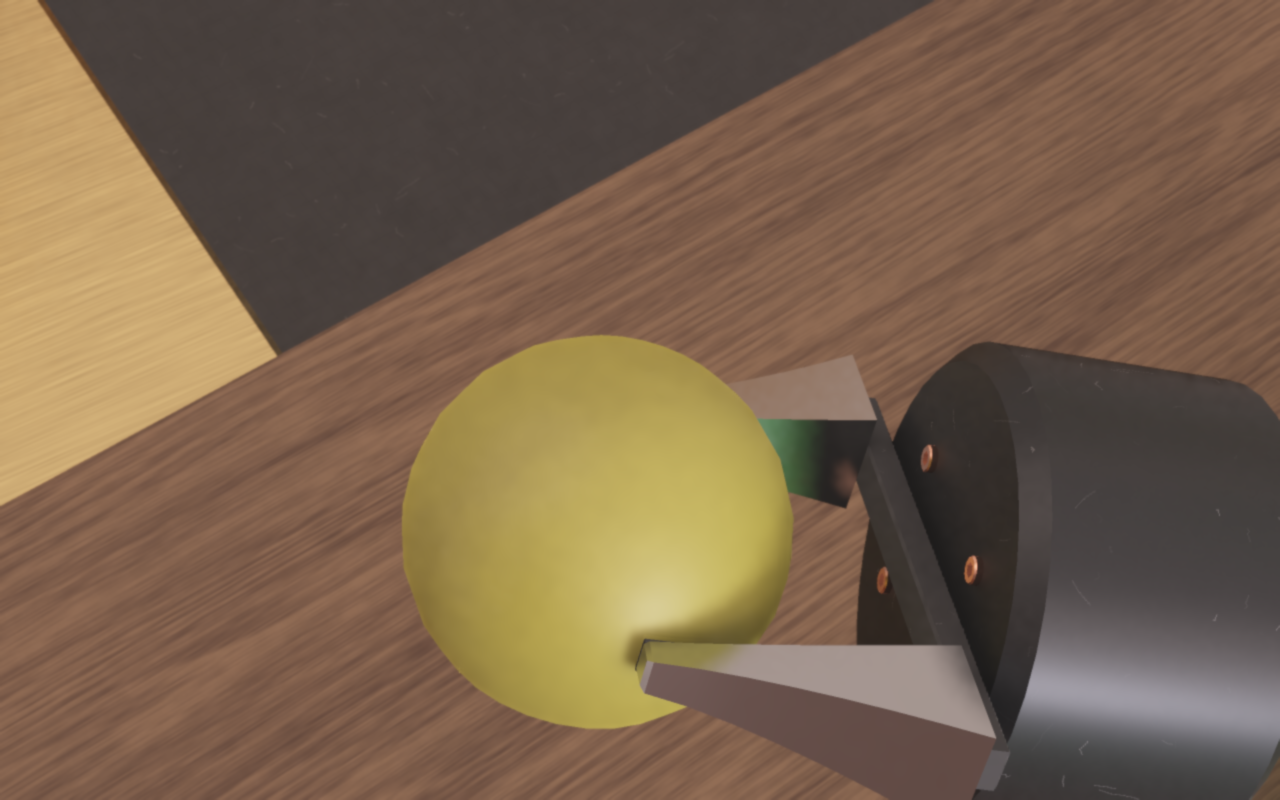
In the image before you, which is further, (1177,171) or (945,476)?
(1177,171)

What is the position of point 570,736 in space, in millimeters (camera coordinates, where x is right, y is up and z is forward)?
(-19, -93, 691)

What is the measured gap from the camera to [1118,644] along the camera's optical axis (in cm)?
40.6

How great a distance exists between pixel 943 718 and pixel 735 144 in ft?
1.443

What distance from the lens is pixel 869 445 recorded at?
0.469 meters

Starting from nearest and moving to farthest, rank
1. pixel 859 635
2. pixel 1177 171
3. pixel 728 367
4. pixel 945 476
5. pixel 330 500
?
pixel 945 476, pixel 859 635, pixel 330 500, pixel 728 367, pixel 1177 171

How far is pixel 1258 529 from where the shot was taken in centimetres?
41.5

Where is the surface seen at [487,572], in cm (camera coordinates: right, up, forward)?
(-2.4, -2.8, 40.1)

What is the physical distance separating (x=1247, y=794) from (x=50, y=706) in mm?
349

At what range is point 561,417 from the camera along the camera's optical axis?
403mm

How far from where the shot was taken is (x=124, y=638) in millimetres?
674

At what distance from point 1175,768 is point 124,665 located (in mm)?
339

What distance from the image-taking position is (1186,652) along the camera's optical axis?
1.342 ft

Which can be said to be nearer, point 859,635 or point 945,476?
point 945,476

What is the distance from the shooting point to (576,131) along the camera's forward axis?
1985mm

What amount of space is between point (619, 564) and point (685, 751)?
0.310 metres

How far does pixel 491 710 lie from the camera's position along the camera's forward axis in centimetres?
68.9

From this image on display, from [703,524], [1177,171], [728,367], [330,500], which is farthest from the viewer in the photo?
[1177,171]

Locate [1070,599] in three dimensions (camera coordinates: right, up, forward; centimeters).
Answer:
(6.9, -3.2, 40.4)

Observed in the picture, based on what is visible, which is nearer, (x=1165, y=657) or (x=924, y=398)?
(x=1165, y=657)

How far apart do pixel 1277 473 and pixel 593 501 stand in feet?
0.384

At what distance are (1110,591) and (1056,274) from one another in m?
0.421

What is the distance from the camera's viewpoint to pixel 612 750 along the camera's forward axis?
69.2 cm
